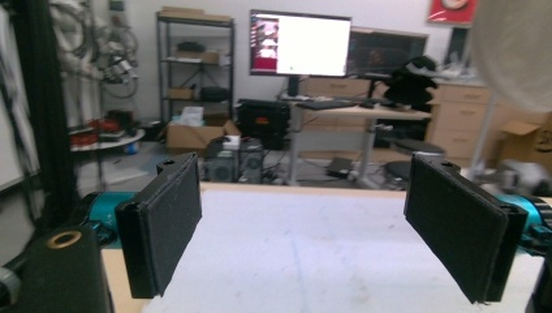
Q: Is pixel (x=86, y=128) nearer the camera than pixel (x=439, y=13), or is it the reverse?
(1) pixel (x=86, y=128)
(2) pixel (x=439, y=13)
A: 1
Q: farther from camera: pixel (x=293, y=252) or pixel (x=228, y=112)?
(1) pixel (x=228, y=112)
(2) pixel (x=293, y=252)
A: 1
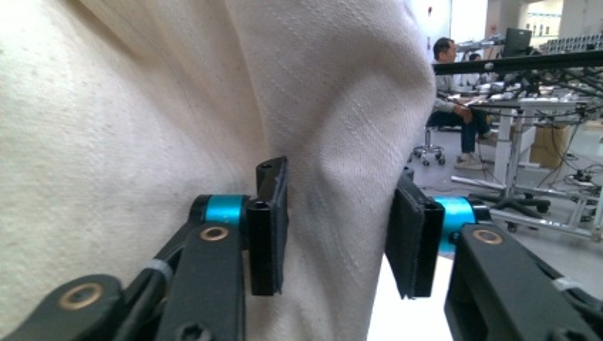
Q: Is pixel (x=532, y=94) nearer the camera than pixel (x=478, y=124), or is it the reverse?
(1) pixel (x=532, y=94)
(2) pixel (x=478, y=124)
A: 1
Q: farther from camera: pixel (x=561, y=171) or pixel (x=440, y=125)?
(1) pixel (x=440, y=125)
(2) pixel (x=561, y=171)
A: 1
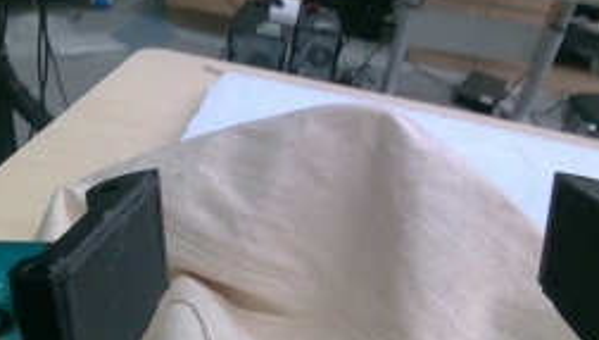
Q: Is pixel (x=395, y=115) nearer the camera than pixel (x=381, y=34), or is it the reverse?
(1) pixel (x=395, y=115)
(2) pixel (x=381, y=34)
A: 1
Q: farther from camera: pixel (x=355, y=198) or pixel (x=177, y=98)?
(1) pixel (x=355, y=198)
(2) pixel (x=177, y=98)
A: 2
